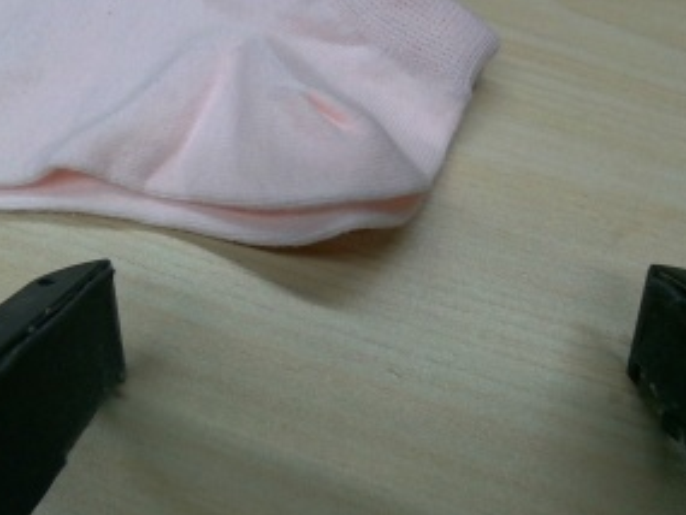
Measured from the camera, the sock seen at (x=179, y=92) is 13 cm away.
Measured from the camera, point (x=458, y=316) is 11 cm away.
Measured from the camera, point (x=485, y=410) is 10 cm away.
